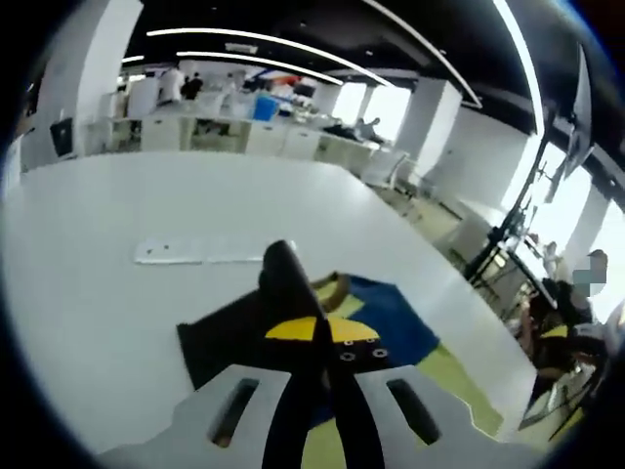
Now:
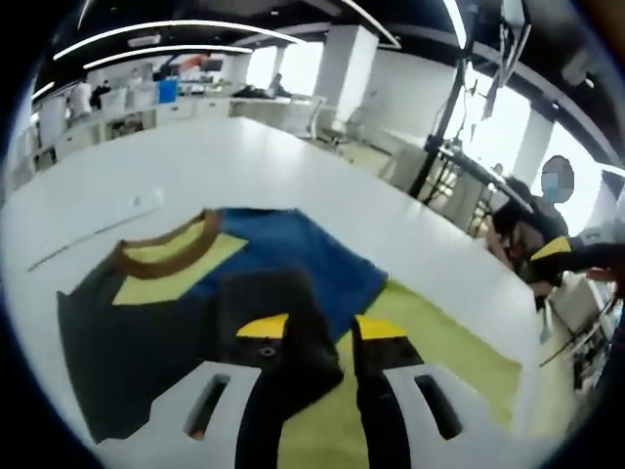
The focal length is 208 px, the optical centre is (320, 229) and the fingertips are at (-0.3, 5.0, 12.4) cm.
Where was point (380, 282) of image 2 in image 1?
[433, 345]
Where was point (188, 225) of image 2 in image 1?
[326, 281]
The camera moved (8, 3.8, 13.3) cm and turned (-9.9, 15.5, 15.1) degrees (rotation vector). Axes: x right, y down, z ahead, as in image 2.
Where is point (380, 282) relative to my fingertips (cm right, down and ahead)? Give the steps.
In image 1: (433, 345)
Lens distortion: too large to triangulate
Depth ≈ 19.1 cm
Right of the camera ≈ 5.8 cm
Down from the camera ≈ 5.1 cm
From the fingertips = (right, down, depth) - fingertips = (5.8, 5.1, 19.1) - (-0.3, 5.0, 12.4) = (6.1, 0.1, 6.7) cm
Would the fingertips close on that exact spot? no
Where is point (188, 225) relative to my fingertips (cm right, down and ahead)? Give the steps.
In image 1: (326, 281)
Lens distortion: too large to triangulate
Depth ≈ 20.0 cm
Right of the camera ≈ -14.8 cm
Down from the camera ≈ -0.5 cm
From the fingertips = (right, down, depth) - fingertips = (-14.8, -0.5, 20.0) - (-0.3, 5.0, 12.4) = (-14.5, -5.5, 7.6) cm
Would the fingertips close on that exact spot? no
